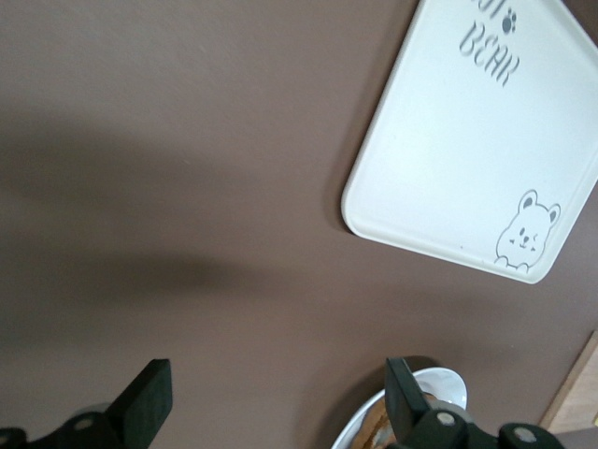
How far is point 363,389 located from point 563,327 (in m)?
0.437

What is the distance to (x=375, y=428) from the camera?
1.287 ft

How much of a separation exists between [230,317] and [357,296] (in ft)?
0.416

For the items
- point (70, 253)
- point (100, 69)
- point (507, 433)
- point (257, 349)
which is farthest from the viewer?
point (257, 349)

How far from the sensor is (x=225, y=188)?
255 mm

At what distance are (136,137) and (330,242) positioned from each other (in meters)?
0.171

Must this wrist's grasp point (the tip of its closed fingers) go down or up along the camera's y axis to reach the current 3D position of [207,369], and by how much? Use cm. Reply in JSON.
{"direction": "down", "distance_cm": 5.4}

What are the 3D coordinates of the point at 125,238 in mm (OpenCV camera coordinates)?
(-115, 7, 234)

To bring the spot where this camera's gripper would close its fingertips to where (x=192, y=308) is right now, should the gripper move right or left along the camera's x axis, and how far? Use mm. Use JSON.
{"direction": "left", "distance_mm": 72}

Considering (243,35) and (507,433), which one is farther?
(243,35)

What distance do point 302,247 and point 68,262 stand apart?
0.543 feet

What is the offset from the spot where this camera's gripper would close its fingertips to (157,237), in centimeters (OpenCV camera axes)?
(-8.7, -5.6, 7.9)

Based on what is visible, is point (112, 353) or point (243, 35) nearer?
point (243, 35)

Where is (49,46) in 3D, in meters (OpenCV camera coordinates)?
(-0.130, -0.094, 0.186)

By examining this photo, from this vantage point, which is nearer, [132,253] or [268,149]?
[132,253]

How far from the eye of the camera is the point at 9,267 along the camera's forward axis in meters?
0.209

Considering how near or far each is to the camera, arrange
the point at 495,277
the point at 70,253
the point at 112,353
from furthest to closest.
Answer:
the point at 495,277 → the point at 112,353 → the point at 70,253

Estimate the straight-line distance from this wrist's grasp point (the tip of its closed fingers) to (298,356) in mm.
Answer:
187

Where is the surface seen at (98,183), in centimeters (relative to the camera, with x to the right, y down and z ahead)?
(-12.3, -2.7, 21.7)

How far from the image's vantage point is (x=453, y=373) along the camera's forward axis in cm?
42.2

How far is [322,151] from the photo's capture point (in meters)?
0.281

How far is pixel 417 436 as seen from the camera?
9.6 cm

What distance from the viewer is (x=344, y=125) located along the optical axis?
283mm

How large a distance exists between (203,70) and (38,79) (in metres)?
0.087

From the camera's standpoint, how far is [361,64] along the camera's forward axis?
0.272 meters

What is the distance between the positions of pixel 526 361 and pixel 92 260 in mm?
649

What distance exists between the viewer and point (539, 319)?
56.0cm
